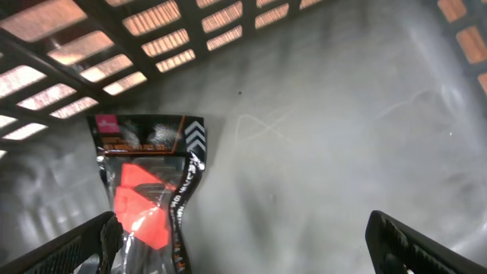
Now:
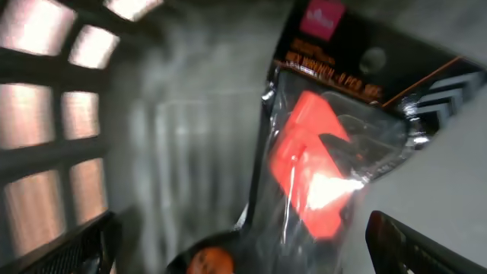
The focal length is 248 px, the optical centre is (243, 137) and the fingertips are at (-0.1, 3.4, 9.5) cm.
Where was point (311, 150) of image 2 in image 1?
[130, 199]
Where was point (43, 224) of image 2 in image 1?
out of view
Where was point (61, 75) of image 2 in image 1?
out of view
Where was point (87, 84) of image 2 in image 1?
out of view
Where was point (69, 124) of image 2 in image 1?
out of view
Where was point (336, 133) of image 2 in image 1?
[149, 180]
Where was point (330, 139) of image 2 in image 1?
[144, 186]
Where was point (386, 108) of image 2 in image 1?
[173, 153]
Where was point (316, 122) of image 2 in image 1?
[133, 179]
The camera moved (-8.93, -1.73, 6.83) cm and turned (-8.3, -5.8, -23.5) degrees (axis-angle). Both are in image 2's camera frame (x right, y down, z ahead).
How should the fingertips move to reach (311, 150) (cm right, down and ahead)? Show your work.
Match in image 1: (130, 199)
Lens distortion: small
With the camera's turn undone = (130, 199) rotated by (8.3, 5.8, 23.5) degrees = (152, 119)
Shift in x = 152 - 311 = -159 px
Pixels from centre = 152 - 243 = -91 px
Depth = (focal length * move right - pixels from centre * move ahead) / shift = (248 * (-8.93) - (-91) * 6.83) / (-159) = (-2214.64 - (-621.53)) / (-159) = -1593.11 / (-159) = 10.0 cm
Right of the camera = (x - centre x) * depth / focal length = (311 - 243) * 10.0 / 248 = 2.7 cm
Down from the camera = (y - centre y) * depth / focal length = (150 - 137) * 10.0 / 248 = 0.5 cm
Offset = (right, down, depth) - fingertips = (2.7, 0.5, 10.0) - (-0.1, 3.4, 9.5) = (2.8, -2.9, 0.5) cm
Between the fingers? no
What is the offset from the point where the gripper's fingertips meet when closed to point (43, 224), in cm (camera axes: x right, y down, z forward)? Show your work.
Match in image 1: out of view, so can't triangulate
Estimated depth: about 8.2 cm
Right of the camera = (x - centre x) * depth / focal length = (43 - 243) * 8.2 / 248 = -6.6 cm
Down from the camera = (y - centre y) * depth / focal length = (224 - 137) * 8.2 / 248 = 2.9 cm
Offset = (right, down, depth) - fingertips = (-6.6, 2.9, 8.2) - (-0.1, 3.4, 9.5) = (-6.5, -0.5, -1.3) cm
Between the fingers? no
